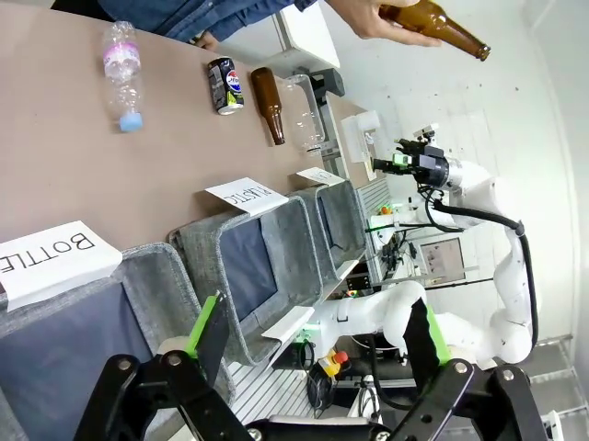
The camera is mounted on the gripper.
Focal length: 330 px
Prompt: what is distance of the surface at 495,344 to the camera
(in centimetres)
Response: 67.5 centimetres.

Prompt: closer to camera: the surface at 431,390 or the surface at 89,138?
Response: The surface at 431,390.

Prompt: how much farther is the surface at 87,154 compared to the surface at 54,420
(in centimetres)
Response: 13.7 centimetres.

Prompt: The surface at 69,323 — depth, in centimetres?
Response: 31.4 centimetres.

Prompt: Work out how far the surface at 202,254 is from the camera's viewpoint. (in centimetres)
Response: 44.6 centimetres.

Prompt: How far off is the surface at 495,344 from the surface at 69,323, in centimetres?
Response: 86.1 centimetres.

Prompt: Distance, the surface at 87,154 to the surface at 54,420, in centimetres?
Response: 34.4 centimetres.

